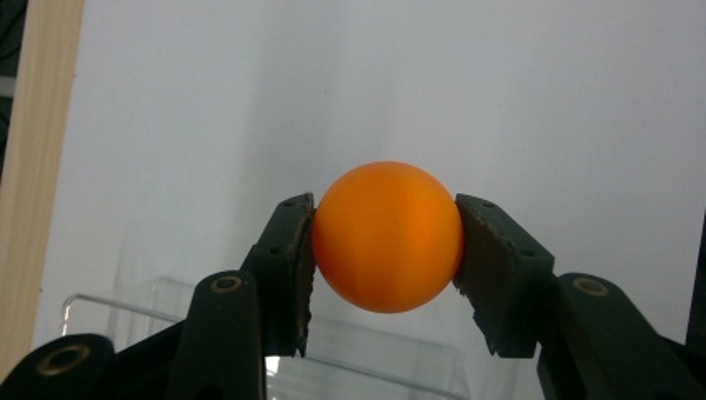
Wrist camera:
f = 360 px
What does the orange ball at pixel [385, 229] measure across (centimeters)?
3.4 centimeters
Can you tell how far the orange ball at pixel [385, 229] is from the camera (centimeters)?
7.6 centimeters
